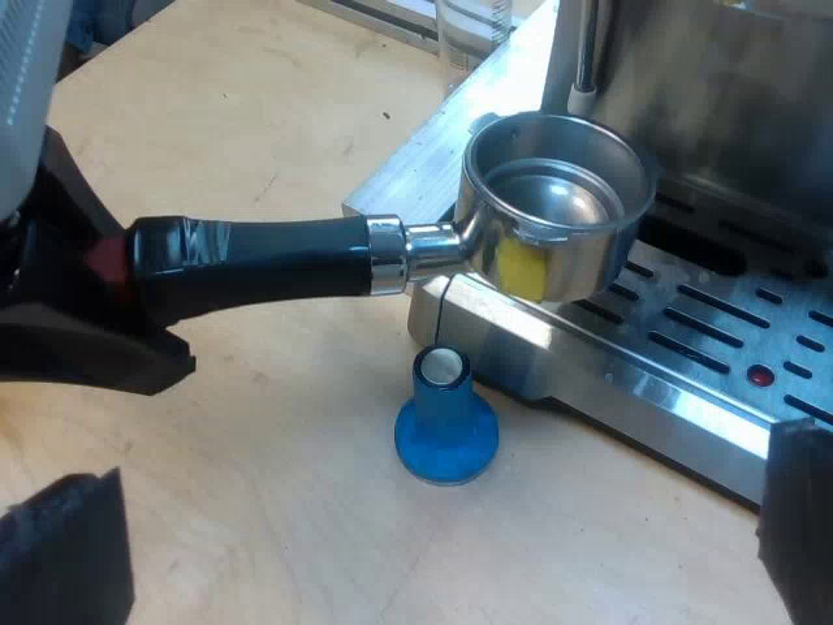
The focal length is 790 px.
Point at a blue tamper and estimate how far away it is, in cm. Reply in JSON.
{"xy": [445, 423], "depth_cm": 35.3}
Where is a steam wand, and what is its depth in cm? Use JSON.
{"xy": [586, 55], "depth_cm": 38.4}
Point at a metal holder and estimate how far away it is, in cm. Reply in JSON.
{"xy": [560, 195], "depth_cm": 27.4}
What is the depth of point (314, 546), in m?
0.36
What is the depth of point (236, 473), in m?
0.39
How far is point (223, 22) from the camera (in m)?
0.61
